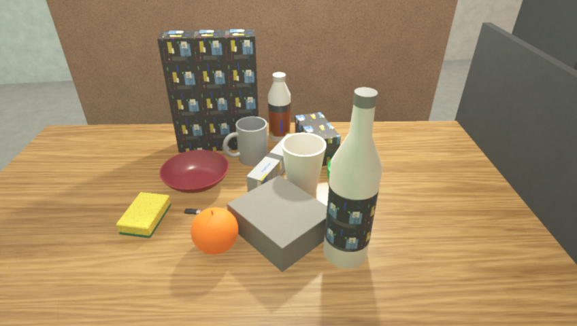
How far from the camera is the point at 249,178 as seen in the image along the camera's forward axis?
769mm

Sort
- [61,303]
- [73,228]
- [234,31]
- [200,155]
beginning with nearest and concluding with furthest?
[61,303]
[73,228]
[234,31]
[200,155]

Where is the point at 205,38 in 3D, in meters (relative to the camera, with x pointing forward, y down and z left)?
(0.773, -0.255, 0.169)

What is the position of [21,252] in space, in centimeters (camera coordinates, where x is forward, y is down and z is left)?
(65.7, 15.6, 46.3)

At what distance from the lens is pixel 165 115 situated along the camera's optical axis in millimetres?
1266

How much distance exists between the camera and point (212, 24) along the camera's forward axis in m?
1.104

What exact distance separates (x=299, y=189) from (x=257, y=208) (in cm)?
9.3

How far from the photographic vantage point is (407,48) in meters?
1.163

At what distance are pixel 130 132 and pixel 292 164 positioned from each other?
1.669ft

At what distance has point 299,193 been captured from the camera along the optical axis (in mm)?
704

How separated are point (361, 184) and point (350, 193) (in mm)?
22

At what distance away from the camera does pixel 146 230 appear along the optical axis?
0.676 metres

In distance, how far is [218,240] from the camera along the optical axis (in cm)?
61.6

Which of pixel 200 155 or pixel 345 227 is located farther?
pixel 200 155

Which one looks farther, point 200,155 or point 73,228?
point 200,155

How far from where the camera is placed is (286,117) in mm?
933

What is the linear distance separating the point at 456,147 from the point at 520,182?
189mm
